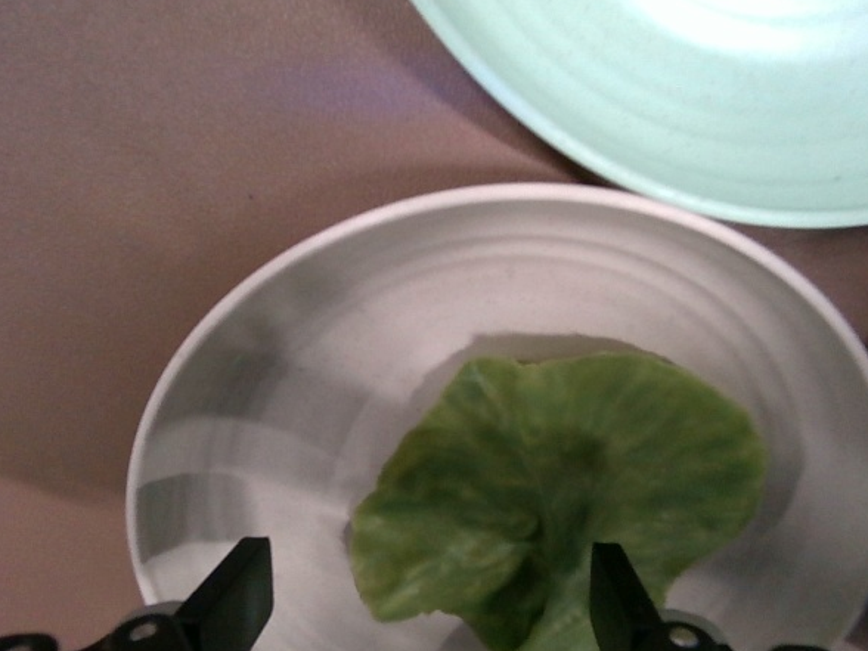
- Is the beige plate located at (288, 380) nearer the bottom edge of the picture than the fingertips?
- No
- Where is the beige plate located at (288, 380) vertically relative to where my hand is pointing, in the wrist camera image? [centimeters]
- Up by 5.7 cm
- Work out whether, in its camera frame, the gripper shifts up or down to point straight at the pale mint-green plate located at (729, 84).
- Up
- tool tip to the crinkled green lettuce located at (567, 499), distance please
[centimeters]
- 4.5 cm
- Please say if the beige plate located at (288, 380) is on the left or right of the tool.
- Left
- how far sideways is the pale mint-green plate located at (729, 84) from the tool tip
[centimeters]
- Right by 6.7 cm
